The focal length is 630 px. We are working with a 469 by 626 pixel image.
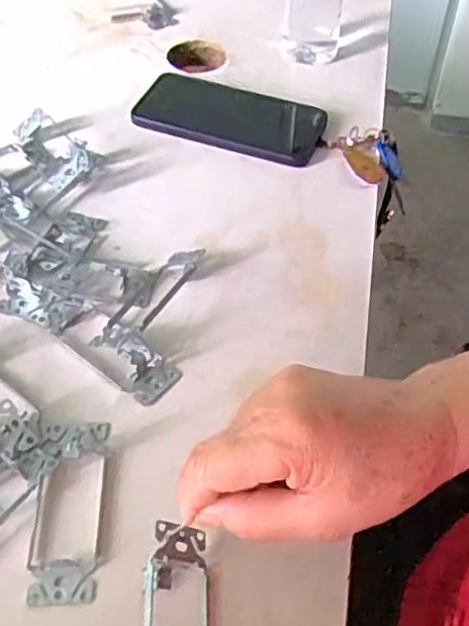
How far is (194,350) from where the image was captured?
0.428 metres

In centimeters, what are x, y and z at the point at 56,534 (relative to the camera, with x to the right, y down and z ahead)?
(-9.6, 12.1, 34.6)

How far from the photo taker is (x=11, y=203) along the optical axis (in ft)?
1.665

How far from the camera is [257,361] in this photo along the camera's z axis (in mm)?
417

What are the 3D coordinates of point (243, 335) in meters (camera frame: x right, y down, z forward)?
(0.007, 0.015, 0.432)

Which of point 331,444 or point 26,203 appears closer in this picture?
point 331,444

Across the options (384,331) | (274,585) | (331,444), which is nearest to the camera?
(331,444)

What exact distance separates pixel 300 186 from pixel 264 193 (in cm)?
3.1

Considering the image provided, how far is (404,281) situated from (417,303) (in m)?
0.058

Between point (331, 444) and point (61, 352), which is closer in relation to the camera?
point (331, 444)

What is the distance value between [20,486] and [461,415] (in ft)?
0.813

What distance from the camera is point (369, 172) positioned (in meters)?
0.534

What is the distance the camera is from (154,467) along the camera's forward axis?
37.8 cm

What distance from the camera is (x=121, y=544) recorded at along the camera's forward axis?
0.350 m

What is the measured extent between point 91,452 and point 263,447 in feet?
0.484

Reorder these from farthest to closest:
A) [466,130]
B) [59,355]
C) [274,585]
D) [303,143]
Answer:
1. [466,130]
2. [303,143]
3. [59,355]
4. [274,585]

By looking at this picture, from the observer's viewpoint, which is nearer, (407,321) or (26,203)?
(26,203)

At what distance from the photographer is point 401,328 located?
4.302 ft

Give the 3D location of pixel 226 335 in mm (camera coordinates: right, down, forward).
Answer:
(-4, 16, 434)

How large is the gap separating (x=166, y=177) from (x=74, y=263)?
0.413 ft

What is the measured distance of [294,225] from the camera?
0.494m

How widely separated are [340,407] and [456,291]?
117.7cm

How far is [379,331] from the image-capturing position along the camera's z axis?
1.300 m
